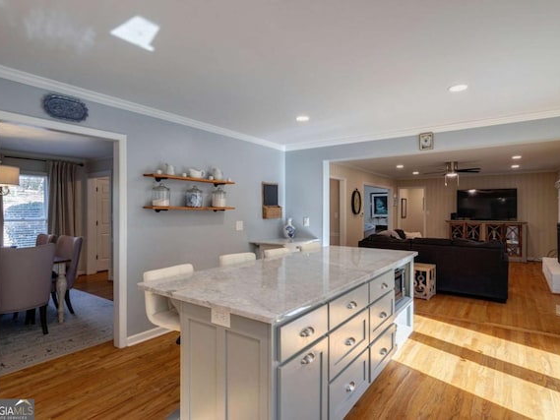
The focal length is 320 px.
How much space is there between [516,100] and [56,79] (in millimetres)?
3898

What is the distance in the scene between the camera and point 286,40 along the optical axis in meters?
1.91

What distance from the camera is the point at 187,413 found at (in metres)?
1.69

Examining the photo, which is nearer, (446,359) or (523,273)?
(446,359)

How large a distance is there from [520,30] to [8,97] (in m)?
3.37

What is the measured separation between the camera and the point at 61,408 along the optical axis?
2.14 meters

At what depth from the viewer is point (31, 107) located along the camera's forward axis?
2495 millimetres

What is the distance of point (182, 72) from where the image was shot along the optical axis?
238cm

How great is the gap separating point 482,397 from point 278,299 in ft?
5.98

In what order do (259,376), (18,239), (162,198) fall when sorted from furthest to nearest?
(18,239), (162,198), (259,376)

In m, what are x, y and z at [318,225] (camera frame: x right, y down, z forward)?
(0.57, 0.23, 4.73)

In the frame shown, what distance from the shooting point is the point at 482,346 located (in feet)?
9.88

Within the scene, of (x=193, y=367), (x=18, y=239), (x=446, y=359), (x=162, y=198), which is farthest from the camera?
(x=18, y=239)

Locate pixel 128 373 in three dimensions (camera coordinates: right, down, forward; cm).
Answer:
(-120, 130, 259)

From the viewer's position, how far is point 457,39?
1860 millimetres

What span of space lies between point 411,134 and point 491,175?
6.20 metres

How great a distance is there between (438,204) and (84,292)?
8.86m

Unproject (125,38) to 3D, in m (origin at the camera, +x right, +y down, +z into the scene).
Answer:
(-0.90, -1.00, 1.91)

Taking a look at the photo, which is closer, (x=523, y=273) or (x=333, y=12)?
(x=333, y=12)

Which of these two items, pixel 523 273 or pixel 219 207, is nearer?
pixel 219 207

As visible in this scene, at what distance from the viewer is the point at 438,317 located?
12.5 ft

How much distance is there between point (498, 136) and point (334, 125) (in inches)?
69.6

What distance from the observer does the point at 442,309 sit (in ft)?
13.5
